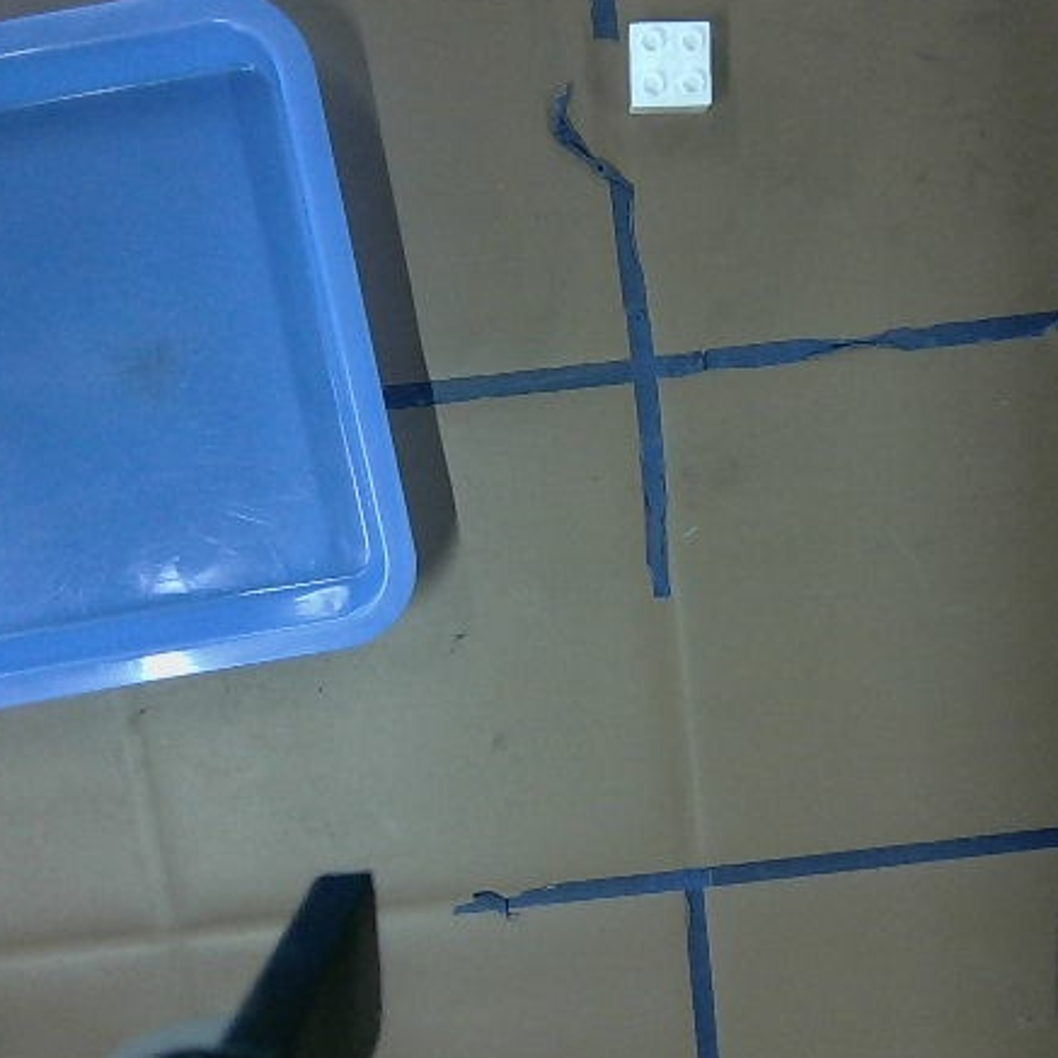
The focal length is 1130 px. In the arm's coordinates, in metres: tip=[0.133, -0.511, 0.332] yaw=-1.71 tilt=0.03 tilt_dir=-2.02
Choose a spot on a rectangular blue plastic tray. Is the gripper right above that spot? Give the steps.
Rectangular blue plastic tray: pixel (127, 475)
Where the gripper would land: (640, 528)
Error right in the picture ≈ -0.220 m
Error up in the picture ≈ 0.030 m
Picture right, in the arm's axes = (cos(yaw), sin(yaw)) = (cos(-1.71), sin(-1.71)) = (-0.139, -0.990)
Picture up, in the arm's axes = (-sin(yaw), cos(yaw)) = (0.990, -0.139)
Move = error right × picture right + error up × picture up = -0.220 × (-0.139, -0.990) + 0.030 × (0.990, -0.139) = (0.060, 0.214) m
Target = tip + move = (0.133, -0.511) + (0.060, 0.214) = (0.193, -0.297) m
Length of the move = √(0.060² + 0.214²) = 0.222 m
Lined up (within 0.02 m)? 0.222 ≥ 0.02, so no
